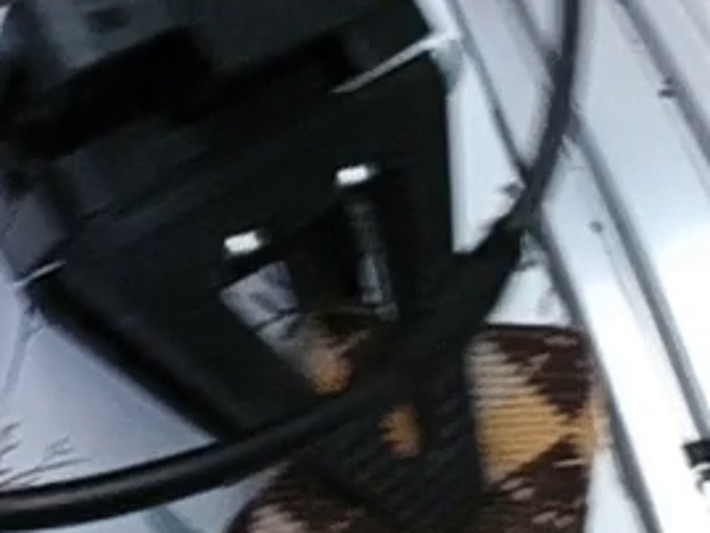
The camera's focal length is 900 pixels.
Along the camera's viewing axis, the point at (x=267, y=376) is 5.0 in out.
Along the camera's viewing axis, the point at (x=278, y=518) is 5.5 in out.
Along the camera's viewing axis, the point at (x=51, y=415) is 8.1 in out.
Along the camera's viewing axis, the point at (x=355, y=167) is 5.2 in out.
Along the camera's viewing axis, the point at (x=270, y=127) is 4.9 in out.
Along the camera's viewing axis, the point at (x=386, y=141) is 5.3 in out.
